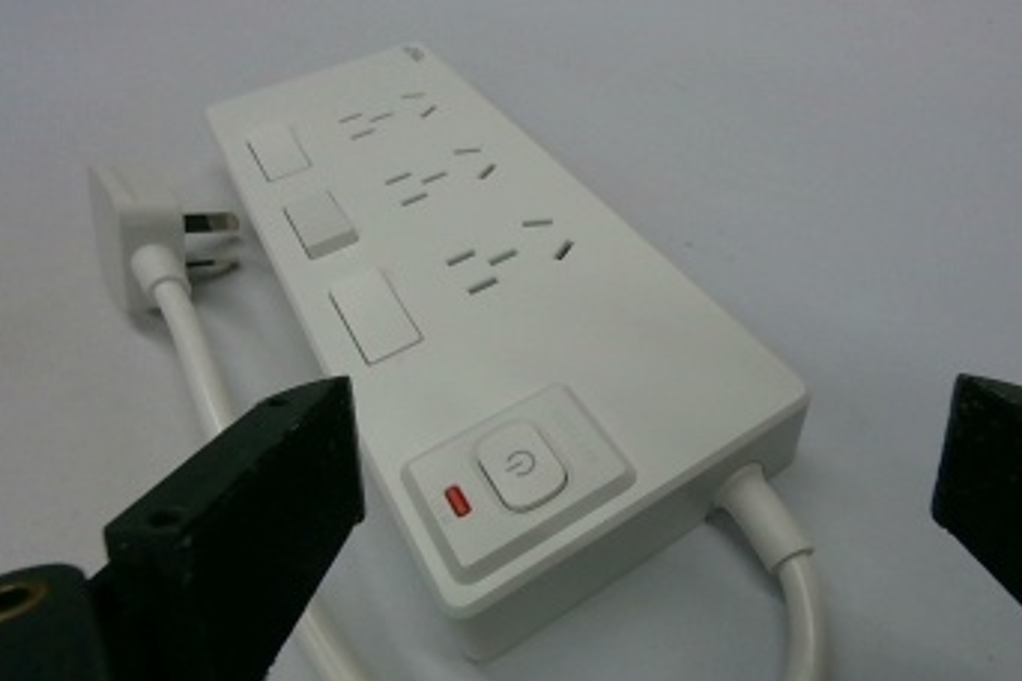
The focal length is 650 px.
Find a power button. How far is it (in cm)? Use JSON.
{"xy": [518, 467], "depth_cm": 12.5}
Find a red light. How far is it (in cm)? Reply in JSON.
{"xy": [458, 500], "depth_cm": 12.1}
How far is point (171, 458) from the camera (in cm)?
16.2
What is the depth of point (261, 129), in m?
0.215
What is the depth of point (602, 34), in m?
0.300
